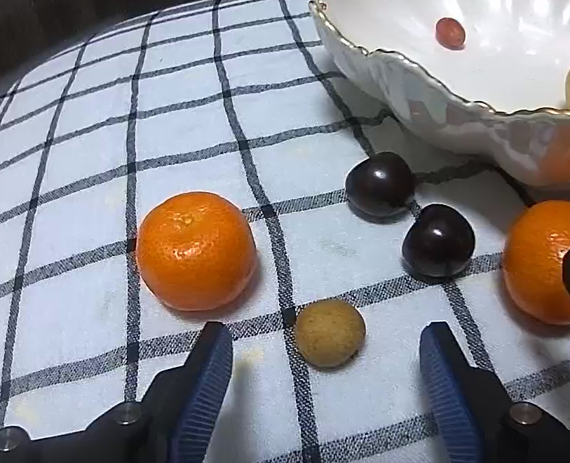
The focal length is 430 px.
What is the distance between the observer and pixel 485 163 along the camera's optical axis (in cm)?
19.6

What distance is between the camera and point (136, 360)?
0.147 meters

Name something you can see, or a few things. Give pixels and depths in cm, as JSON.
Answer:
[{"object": "checked cloth", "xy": [85, 136], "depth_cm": 24.2}, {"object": "small round tan fruit", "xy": [330, 332], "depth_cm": 13.1}]

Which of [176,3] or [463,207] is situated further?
[176,3]

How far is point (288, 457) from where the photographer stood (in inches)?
4.77

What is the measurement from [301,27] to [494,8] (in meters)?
0.157

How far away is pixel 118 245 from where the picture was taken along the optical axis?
0.603 ft

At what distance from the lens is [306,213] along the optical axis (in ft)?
0.609

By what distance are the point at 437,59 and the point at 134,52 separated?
23.3cm

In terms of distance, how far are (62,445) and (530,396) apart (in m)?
0.138

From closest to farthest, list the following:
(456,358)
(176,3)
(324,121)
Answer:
(456,358), (324,121), (176,3)

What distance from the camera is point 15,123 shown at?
267 millimetres

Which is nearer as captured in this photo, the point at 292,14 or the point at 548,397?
the point at 548,397

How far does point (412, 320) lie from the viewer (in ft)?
0.484

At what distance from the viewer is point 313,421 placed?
0.420 ft

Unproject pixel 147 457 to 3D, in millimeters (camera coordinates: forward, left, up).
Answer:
(71, 27, -43)

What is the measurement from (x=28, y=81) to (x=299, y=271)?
0.311 metres

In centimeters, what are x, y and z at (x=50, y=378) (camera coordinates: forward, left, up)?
(14.3, 9.2, -5.7)
